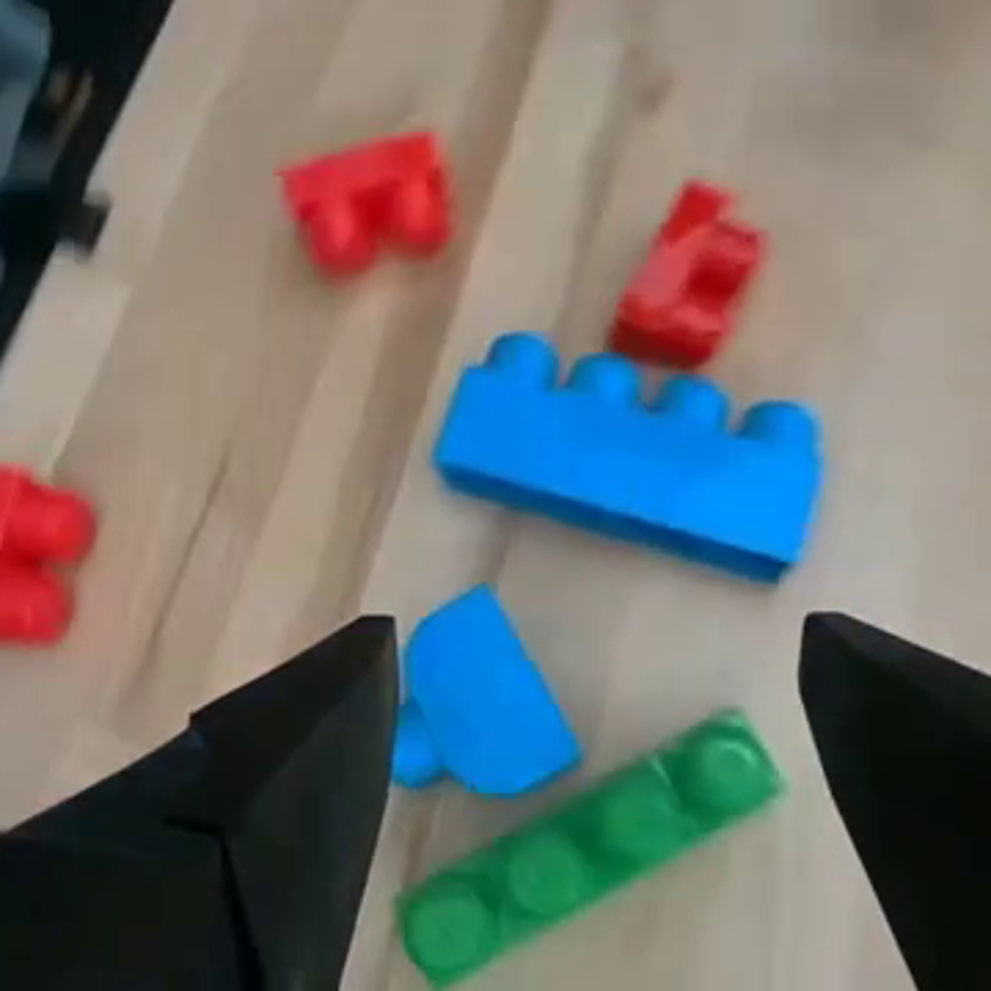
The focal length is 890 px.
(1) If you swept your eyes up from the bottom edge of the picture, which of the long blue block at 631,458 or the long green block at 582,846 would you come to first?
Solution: the long green block
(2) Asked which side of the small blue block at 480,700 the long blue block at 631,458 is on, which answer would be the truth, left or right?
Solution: right
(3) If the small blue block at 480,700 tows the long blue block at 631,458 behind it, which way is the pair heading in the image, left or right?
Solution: left
